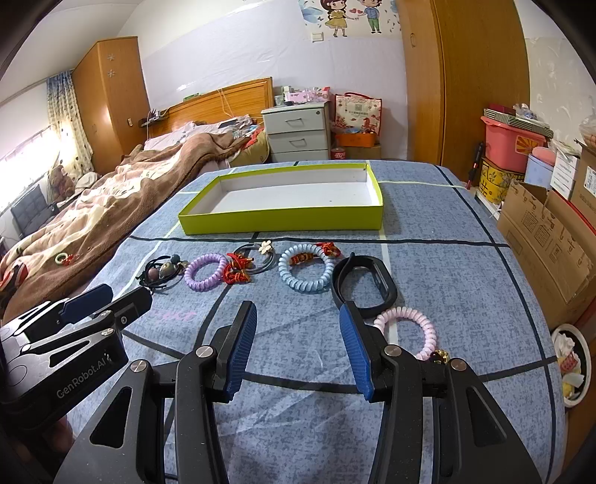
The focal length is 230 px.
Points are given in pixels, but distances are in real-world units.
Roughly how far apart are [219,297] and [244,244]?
85mm

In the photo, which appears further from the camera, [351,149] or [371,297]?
[351,149]

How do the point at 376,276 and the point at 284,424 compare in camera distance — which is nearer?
the point at 284,424

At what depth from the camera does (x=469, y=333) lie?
0.139 metres

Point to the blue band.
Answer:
[306,273]

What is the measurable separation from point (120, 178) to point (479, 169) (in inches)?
82.05

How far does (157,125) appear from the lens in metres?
1.798

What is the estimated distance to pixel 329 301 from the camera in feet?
0.637

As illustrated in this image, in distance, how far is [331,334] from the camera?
0.168 metres

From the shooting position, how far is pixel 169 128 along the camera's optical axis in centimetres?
179.5

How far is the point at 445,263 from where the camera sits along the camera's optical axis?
203 mm

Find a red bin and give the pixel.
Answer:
[512, 143]

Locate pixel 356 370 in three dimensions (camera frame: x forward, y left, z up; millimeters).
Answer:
(81, -24, -49)

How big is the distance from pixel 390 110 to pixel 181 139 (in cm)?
165.3

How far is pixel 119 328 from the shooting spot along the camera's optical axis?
0.101m

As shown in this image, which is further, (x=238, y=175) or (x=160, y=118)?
(x=160, y=118)

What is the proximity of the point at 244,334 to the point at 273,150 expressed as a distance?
4.888 ft

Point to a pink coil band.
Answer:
[410, 328]

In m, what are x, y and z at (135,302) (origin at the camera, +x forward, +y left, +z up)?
(0.125, 0.110, -0.036)

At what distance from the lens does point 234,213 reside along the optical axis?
27.5 centimetres

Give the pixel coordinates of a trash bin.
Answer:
[570,363]
